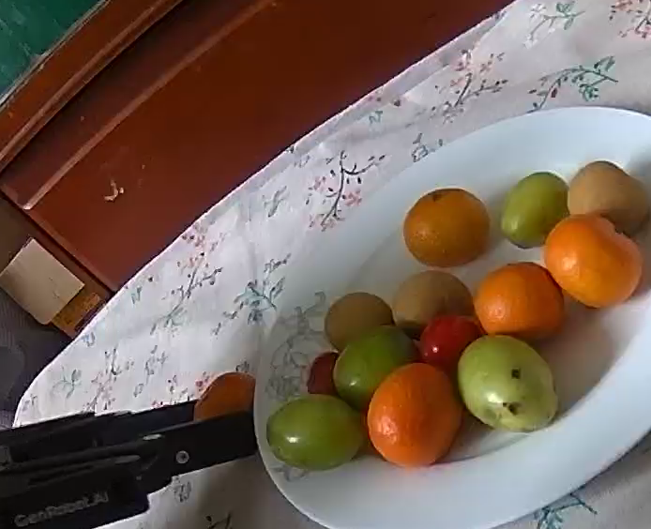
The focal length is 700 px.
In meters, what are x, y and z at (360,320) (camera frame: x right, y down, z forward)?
(0.013, 0.021, 0.267)

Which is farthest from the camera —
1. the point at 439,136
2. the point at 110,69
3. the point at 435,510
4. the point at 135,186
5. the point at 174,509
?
the point at 135,186

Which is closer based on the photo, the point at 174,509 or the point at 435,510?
the point at 435,510

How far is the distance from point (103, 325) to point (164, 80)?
183 mm

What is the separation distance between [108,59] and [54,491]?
0.266m

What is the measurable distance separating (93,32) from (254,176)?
0.145m

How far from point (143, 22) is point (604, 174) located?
27.6 centimetres

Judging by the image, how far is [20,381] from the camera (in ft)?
2.136

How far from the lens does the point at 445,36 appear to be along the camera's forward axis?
42.2cm

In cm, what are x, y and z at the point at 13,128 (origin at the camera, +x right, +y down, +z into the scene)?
(-19.9, -9.2, 40.6)

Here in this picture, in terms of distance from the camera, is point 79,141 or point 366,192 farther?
point 79,141

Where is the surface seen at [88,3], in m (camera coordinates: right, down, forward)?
(-0.143, -0.155, 0.374)

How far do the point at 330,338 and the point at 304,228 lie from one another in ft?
0.443

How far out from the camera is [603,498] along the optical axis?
180 millimetres

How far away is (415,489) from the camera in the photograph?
213mm

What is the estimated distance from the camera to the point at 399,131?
386 mm

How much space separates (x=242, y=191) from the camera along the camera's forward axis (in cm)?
46.2

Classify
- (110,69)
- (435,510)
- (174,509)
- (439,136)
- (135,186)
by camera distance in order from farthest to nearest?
(135,186) > (110,69) > (439,136) > (174,509) > (435,510)

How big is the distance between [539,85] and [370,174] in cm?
10.4

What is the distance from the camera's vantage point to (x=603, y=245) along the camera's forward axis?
0.207 meters

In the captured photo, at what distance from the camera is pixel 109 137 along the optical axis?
435 millimetres

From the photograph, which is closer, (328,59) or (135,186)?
(328,59)

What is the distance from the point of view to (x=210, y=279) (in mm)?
437
